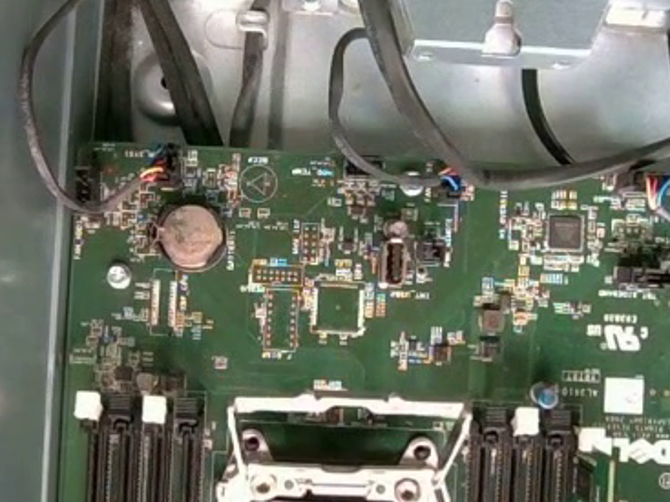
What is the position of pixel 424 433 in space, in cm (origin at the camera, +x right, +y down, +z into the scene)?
(2.9, 6.0, 23.6)

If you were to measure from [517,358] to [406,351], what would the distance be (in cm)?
3.7

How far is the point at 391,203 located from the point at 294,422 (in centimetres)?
7.8

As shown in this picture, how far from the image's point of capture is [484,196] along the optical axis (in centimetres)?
24.1

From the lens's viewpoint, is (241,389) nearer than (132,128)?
Yes

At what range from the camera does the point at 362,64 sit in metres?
0.26

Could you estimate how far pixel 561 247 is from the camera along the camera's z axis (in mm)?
240

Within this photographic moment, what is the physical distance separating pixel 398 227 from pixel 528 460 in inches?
3.40

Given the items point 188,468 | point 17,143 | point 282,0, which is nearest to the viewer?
point 17,143

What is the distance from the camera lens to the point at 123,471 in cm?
22.8

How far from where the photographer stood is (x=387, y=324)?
23.7cm

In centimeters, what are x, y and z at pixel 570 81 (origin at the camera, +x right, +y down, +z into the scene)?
(8.3, -5.9, 25.7)

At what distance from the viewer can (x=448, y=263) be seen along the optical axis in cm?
23.9

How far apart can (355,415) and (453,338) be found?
0.04 m

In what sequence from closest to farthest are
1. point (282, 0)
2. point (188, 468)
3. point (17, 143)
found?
point (17, 143)
point (188, 468)
point (282, 0)

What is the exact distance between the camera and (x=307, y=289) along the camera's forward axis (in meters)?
0.24

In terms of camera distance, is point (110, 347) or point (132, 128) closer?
point (110, 347)

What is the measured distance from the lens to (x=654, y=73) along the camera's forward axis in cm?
25.9

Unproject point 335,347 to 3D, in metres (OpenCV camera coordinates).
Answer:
(0.000, 0.032, 0.236)

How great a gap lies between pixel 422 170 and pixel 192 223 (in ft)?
0.25

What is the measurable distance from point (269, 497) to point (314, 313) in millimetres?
61

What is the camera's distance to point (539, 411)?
0.23m
